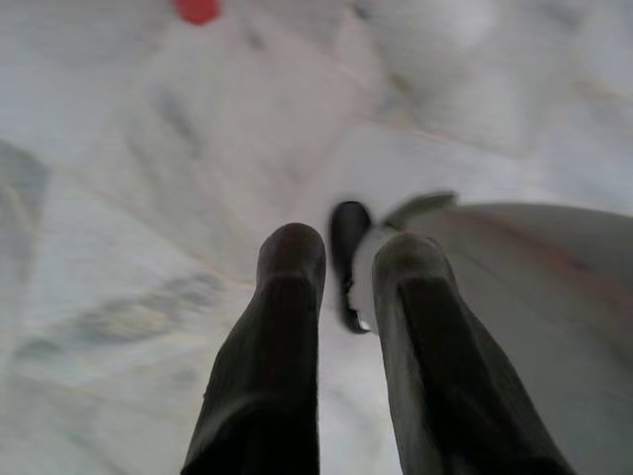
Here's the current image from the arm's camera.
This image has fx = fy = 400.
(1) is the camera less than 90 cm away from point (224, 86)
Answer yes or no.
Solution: Yes
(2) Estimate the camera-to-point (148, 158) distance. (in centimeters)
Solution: Around 63.5 cm
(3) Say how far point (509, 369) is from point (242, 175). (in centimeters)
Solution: Around 59.1 cm
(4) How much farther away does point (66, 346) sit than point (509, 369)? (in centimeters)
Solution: Around 60.5 cm
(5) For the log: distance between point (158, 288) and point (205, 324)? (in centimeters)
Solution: Around 9.5 cm
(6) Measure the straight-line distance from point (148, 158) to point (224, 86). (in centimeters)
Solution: Around 16.5 cm
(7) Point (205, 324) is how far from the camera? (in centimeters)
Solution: Around 64.6 cm
